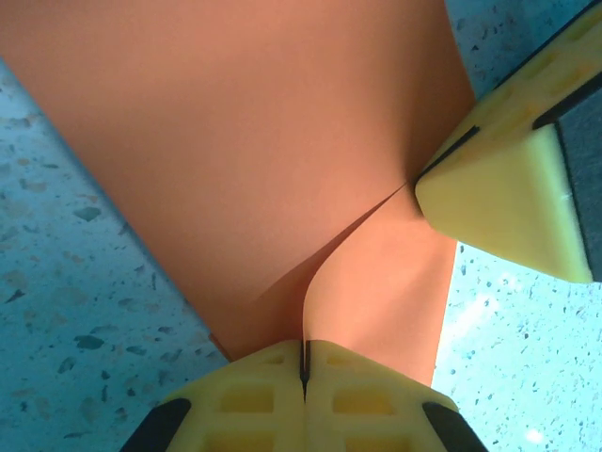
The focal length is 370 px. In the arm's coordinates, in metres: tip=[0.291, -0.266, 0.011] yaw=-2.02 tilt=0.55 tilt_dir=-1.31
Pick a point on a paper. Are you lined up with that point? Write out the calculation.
Paper: pixel (243, 127)
Where the gripper would land: (302, 356)
Offset right in the picture ~ -0.014 m
Offset up in the picture ~ 0.057 m
Picture right, in the arm's axes = (cos(yaw), sin(yaw)) = (cos(-2.02), sin(-2.02)) = (-0.434, -0.901)
Picture up, in the arm's axes = (-sin(yaw), cos(yaw)) = (0.901, -0.434)
Move = offset right * picture right + offset up * picture up = -0.014 * (-0.434, -0.901) + 0.057 * (0.901, -0.434) = (0.057, -0.012) m
New position = tip + move = (0.291, -0.266) + (0.057, -0.012) = (0.348, -0.278) m
Length of the move = sqrt(0.057**2 + (-0.012)**2) = 0.058 m
Lined up (within 0.02 m)? 0.058 >= 0.02, so no
